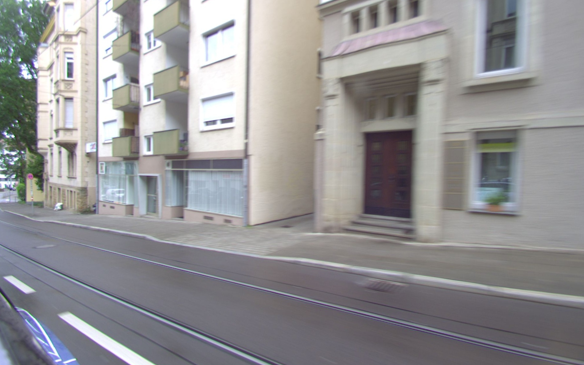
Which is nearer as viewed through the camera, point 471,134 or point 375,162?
point 471,134

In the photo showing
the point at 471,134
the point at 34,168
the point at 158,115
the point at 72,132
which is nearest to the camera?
the point at 471,134

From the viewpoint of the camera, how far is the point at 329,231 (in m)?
8.66

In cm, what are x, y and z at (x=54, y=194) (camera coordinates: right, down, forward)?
(-2221, 108, 2835)

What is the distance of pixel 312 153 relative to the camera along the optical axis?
1402cm

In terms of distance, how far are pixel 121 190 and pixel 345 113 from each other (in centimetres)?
1523

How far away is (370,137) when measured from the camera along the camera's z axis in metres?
9.13

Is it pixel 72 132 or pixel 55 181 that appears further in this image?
pixel 55 181

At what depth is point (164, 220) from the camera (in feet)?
45.2

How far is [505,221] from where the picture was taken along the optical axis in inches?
253

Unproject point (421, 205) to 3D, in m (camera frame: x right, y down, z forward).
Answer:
(3.08, 0.54, 7.33)

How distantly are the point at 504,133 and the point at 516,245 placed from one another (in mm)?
2325

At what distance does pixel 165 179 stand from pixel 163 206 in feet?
4.11

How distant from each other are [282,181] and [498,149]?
741cm

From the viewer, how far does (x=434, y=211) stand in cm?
711

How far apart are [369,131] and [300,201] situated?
17.1 ft

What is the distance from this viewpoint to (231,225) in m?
11.3

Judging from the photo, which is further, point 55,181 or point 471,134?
point 55,181

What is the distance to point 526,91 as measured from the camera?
20.7ft

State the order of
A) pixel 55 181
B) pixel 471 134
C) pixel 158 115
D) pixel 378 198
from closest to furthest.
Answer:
pixel 471 134
pixel 378 198
pixel 158 115
pixel 55 181

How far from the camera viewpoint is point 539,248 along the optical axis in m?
6.00

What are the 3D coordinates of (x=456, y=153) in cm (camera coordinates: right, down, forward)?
(369, -63, 694)

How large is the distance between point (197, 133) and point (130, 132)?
7374 mm
